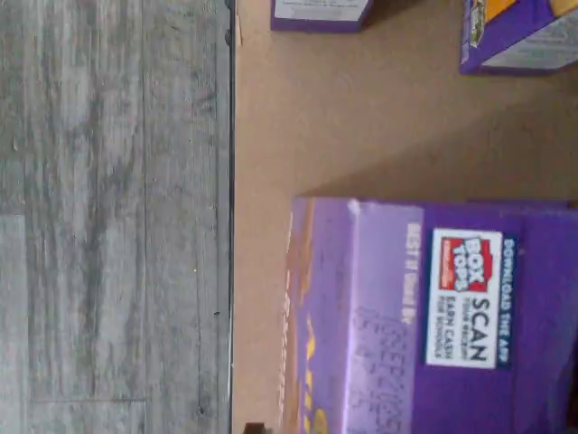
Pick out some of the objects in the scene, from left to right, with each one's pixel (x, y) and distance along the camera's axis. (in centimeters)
purple cardboard box: [422, 318]; 9.9 cm
purple cardboard box: [499, 36]; 25.0 cm

